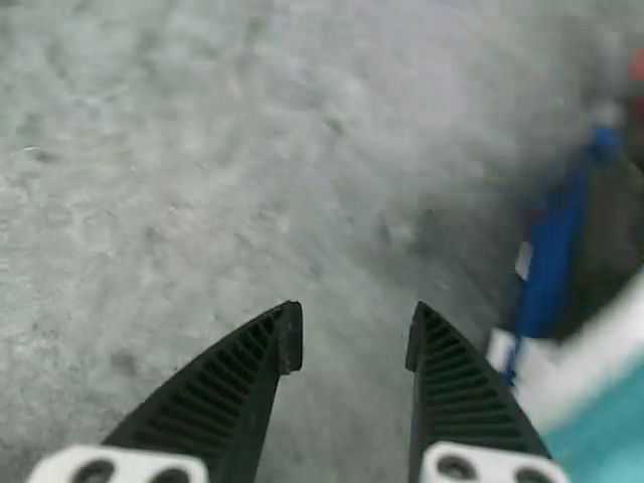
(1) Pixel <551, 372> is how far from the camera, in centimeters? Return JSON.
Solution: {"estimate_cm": 15.9}
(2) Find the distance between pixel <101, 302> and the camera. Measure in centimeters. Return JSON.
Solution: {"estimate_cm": 17.7}
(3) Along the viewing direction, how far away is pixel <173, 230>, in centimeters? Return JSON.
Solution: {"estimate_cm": 17.2}
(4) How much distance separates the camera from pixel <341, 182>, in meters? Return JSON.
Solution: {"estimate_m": 0.173}
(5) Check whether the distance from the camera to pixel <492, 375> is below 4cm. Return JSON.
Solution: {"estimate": false}
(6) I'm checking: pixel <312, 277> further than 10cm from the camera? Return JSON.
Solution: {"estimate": true}
